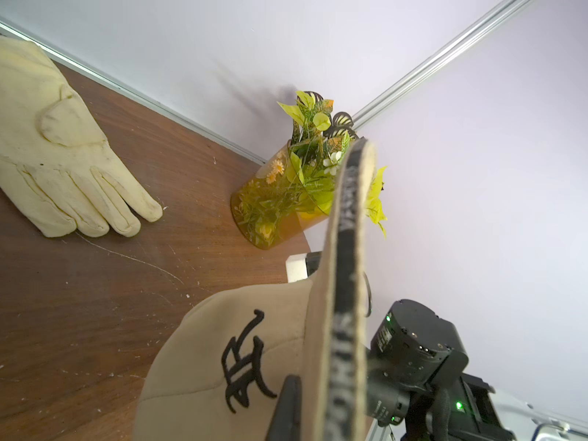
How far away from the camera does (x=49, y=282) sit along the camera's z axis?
237 mm

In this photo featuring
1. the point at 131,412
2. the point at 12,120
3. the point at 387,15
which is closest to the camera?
the point at 131,412

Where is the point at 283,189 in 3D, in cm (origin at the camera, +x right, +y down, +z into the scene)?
(-1.8, -5.1, 46.8)

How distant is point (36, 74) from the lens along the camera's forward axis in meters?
0.311

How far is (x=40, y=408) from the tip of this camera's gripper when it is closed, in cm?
24.4

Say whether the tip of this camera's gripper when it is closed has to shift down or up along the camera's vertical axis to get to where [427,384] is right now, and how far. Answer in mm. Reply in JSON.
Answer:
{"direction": "down", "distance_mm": 82}

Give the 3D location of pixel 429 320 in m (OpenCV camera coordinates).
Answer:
(0.125, 0.086, 0.218)

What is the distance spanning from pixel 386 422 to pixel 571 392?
52.5 centimetres

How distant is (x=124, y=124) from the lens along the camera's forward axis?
1.315ft

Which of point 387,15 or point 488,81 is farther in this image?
point 488,81

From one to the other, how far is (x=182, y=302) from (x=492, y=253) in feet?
2.069

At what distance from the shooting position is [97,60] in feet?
1.309

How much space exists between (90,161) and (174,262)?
153 mm

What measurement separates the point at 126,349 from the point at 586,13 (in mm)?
942

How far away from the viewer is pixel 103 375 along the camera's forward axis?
23.3 centimetres

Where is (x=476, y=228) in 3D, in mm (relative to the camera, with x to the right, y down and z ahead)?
(422, 19, 559)

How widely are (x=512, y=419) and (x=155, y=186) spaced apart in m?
0.510

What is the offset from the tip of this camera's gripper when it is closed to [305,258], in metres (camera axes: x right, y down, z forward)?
(0.009, -0.021, 0.150)

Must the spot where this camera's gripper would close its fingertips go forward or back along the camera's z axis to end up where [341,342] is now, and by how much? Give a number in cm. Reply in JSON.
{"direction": "back", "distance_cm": 3.8}

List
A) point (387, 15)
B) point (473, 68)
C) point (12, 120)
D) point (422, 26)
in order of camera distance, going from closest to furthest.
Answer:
point (12, 120) → point (387, 15) → point (422, 26) → point (473, 68)

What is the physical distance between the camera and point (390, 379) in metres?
0.211

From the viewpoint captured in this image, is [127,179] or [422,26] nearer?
[127,179]

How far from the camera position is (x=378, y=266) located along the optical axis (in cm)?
66.0

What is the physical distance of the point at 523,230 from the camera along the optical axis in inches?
20.30

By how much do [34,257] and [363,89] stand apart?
0.672m

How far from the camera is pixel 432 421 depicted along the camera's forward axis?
20.5cm

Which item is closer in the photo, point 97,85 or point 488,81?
point 97,85
